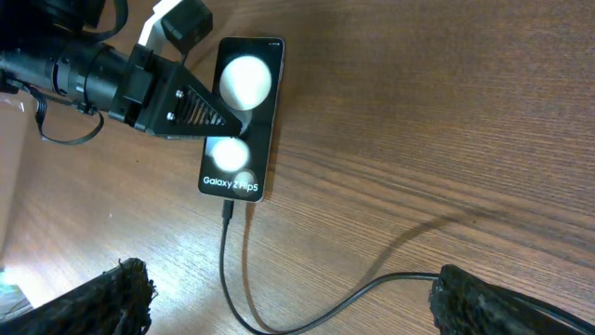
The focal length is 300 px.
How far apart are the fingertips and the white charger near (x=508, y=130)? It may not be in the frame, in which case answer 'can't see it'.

can't see it

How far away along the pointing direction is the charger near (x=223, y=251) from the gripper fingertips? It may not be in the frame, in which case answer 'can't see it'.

Around 186 millimetres to go.

